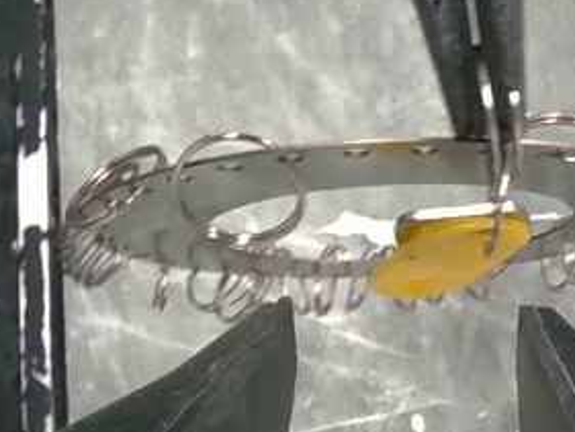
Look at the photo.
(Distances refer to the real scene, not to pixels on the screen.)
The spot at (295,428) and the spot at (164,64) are 6.3 in apart.
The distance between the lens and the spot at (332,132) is 15.3 in.
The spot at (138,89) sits 14.9 in from the camera.
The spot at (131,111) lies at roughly 14.8 in from the camera.
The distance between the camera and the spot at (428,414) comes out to 14.4 in.
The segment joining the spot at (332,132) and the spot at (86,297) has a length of 4.8 in.
